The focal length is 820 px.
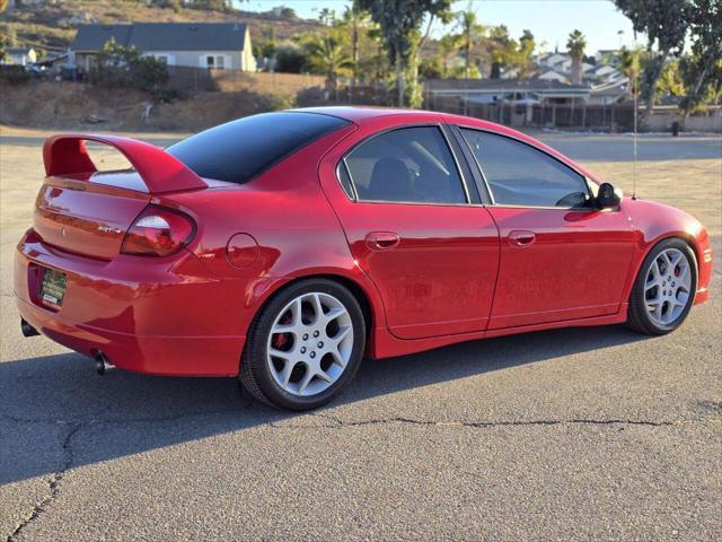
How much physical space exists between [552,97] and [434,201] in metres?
74.1

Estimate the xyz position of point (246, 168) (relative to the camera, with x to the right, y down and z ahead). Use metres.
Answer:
(-0.62, -0.55, 4.43)

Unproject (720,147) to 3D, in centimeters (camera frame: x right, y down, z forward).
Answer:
(1706, -587, 3900)

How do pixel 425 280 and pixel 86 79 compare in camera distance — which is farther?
pixel 86 79

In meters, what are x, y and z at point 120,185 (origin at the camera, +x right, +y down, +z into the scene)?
(-1.24, -0.44, 4.23)

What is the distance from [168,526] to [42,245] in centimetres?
207

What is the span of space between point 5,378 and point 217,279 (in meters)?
1.75

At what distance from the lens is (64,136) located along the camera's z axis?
15.8 ft

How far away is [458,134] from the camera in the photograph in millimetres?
5016

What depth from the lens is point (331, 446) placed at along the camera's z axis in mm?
3939

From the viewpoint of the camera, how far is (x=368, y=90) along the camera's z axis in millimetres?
64562

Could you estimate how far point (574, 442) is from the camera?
13.3ft

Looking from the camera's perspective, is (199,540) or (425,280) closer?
(199,540)

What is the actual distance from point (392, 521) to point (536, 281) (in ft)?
7.60

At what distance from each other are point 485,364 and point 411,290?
0.97 meters

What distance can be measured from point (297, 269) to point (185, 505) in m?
1.31

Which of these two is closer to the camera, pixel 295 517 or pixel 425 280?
pixel 295 517

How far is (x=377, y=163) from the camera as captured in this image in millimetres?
4652

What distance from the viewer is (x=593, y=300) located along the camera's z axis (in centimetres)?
545

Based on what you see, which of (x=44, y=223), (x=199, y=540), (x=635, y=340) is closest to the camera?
(x=199, y=540)

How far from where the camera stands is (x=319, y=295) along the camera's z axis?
429cm

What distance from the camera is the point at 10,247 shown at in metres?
9.88

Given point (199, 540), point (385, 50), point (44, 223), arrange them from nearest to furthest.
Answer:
point (199, 540) < point (44, 223) < point (385, 50)
